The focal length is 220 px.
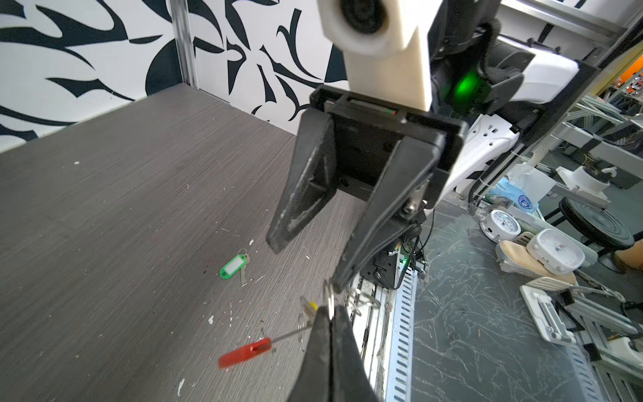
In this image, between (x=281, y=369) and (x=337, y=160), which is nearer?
(x=337, y=160)

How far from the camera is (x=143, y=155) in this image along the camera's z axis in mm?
514

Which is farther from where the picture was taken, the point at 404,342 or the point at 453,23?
the point at 404,342

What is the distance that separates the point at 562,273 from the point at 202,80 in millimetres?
1167

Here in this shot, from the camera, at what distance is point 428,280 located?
19.07 inches

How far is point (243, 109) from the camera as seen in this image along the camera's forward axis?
32.21 inches

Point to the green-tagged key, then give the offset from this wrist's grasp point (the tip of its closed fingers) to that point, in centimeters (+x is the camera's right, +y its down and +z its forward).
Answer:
(233, 266), offset (-17.0, 7.2, 30.2)

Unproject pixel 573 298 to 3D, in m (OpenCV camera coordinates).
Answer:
(0.569, 0.235, 0.525)

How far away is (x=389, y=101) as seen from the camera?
134mm

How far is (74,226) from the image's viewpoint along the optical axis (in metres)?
0.377

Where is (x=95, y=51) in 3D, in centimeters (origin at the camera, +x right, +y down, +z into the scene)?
(-56.2, -31.3, 53.5)

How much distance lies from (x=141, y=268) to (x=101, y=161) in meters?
0.274

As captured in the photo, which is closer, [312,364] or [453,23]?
[312,364]

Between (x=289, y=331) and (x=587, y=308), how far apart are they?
68.5 centimetres

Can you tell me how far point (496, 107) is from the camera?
0.217 m

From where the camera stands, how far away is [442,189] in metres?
0.140

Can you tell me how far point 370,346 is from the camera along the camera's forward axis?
14.66 inches

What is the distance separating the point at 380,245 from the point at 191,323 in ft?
1.130
